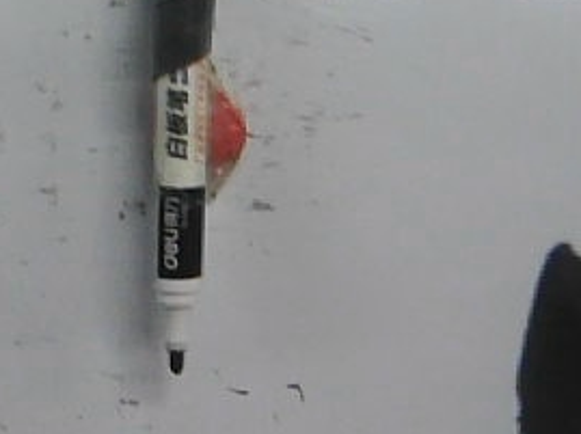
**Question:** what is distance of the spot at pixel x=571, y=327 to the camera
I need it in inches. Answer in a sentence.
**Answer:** The spot at pixel x=571, y=327 lies at roughly 4.2 inches from the camera.

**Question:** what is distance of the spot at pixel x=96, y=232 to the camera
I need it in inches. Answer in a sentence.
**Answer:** The spot at pixel x=96, y=232 lies at roughly 13.5 inches from the camera.

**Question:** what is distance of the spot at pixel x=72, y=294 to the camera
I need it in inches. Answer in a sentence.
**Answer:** The spot at pixel x=72, y=294 lies at roughly 13.6 inches from the camera.

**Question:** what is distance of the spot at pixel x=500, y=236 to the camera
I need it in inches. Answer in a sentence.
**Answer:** The spot at pixel x=500, y=236 lies at roughly 13.8 inches from the camera.

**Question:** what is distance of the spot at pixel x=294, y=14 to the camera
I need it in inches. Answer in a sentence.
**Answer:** The spot at pixel x=294, y=14 lies at roughly 13.2 inches from the camera.

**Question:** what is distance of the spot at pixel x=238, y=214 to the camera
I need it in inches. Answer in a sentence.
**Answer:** The spot at pixel x=238, y=214 lies at roughly 13.6 inches from the camera.

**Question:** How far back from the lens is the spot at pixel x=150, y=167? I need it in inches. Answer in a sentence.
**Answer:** Seen from the camera, the spot at pixel x=150, y=167 lies at a depth of 13.4 inches.

